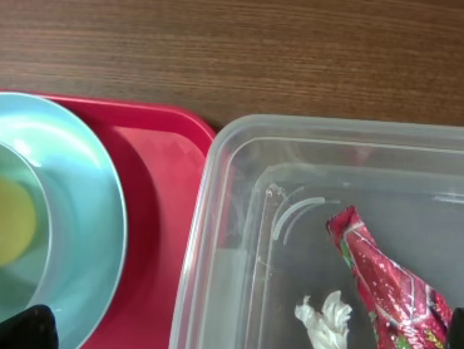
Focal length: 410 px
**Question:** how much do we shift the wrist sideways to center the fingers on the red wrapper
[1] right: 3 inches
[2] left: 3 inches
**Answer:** 1

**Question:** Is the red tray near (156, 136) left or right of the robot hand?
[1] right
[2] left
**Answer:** 2

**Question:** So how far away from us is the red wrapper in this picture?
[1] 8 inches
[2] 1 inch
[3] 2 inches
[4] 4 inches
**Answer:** 1

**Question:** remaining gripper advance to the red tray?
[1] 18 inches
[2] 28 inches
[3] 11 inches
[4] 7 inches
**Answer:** 4

